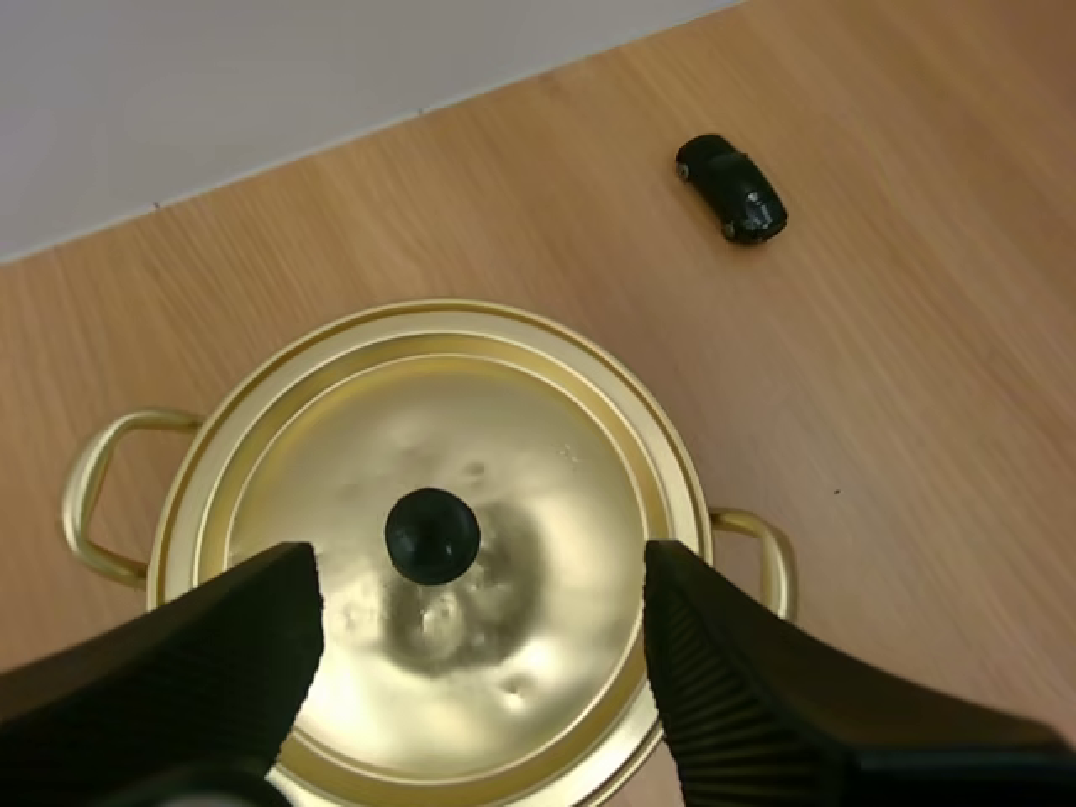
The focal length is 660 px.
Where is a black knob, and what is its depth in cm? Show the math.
Pixel: (432, 535)
Edges: (397, 570), (465, 503)
Size in pixels = √((465 - 397)² + (570 - 503)²) = 95 px
Physical size ≈ 2.5 cm
Distance = focal length · physical size / size in pixels = 660 · 2.5 / 95 = 17.4 cm
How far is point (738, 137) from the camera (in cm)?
35.5
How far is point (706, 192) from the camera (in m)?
0.327
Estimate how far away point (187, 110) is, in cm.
27.9
